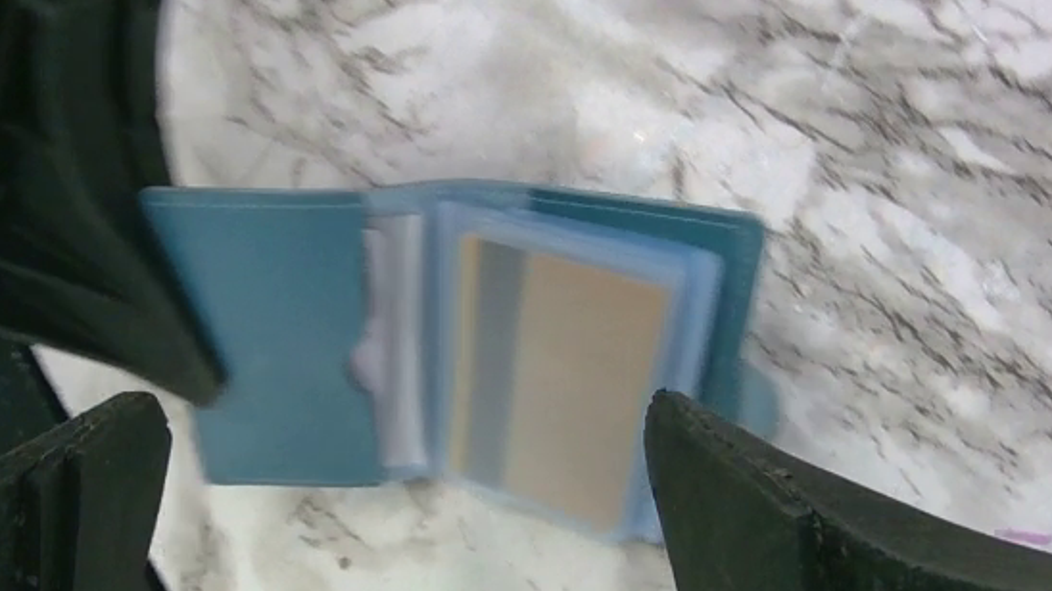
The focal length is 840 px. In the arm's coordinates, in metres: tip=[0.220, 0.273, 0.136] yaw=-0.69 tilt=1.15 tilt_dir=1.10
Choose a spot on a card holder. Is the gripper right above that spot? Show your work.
Card holder: at (457, 323)
Spot straight below the gripper: (524, 433)
Gap right in the image ~ -0.011 m
Gap up in the image ~ 0.026 m
Image right, in the arm's axes = (cos(yaw), sin(yaw)) = (cos(-0.69), sin(-0.69)) = (0.771, -0.637)
Image up, in the arm's axes = (-sin(yaw), cos(yaw)) = (0.637, 0.771)
Move = gap right * image right + gap up * image up = -0.011 * (0.771, -0.637) + 0.026 * (0.637, 0.771) = (0.008, 0.027) m
Goal = tip + move = (0.220, 0.273) + (0.008, 0.027) = (0.228, 0.300) m
Length of the move = sqrt(0.008**2 + 0.027**2) = 0.028 m
Lined up (within 0.02 m)? 0.028 >= 0.02, so no
